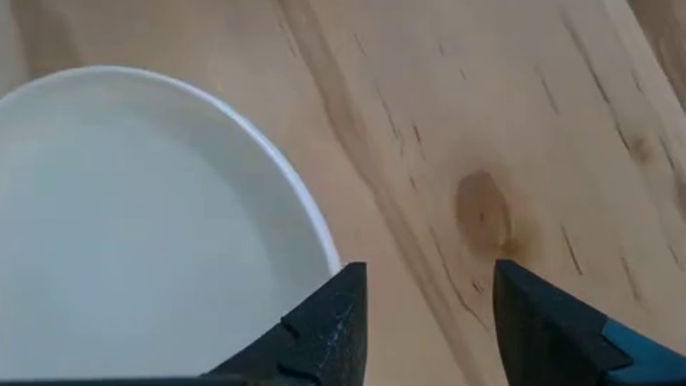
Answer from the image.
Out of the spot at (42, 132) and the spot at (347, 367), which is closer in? spot at (347, 367)
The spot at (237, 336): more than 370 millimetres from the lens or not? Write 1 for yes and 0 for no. 0
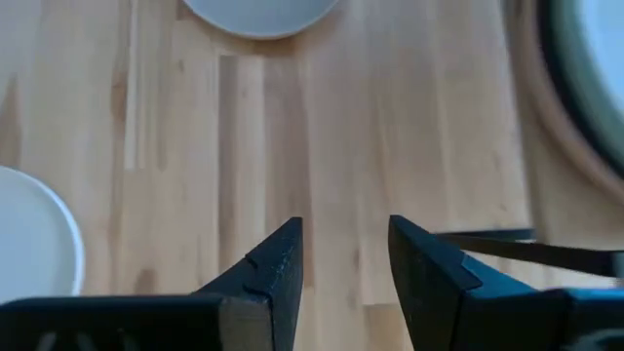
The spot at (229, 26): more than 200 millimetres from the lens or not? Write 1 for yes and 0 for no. 1
